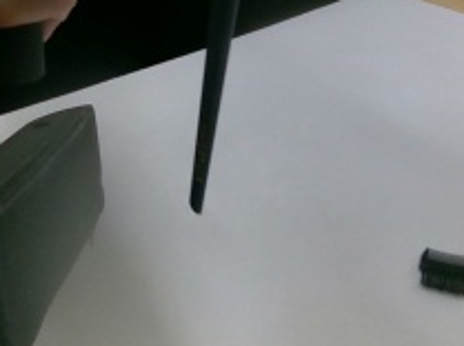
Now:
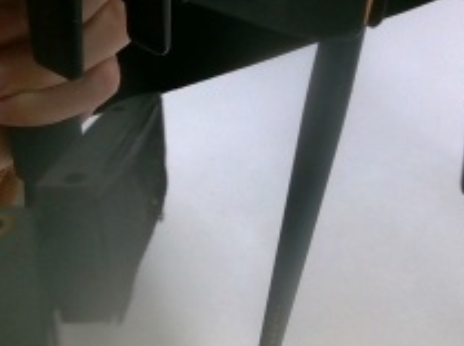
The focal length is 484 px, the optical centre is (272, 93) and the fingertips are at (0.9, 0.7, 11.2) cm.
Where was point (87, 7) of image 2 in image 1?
out of view
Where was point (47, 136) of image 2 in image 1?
[12, 52]
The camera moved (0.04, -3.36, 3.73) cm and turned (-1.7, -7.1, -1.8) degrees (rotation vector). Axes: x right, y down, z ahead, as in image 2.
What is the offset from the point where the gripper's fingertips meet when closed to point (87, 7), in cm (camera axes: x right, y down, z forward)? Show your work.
In image 1: out of view, so can't triangulate
Estimated depth ≈ 12.5 cm
Right of the camera = (x − centre x) × depth / focal length = (87 − 272) × 12.5 / 484 = -4.8 cm
Down from the camera = (y − centre y) × depth / focal length = (7 − 93) × 12.5 / 484 = -2.2 cm
Offset = (right, down, depth) − fingertips = (-4.8, -2.2, 12.5) − (0.9, 0.7, 11.2) = (-5.7, -2.9, 1.3) cm
Would closing now pinch that exact spot? no
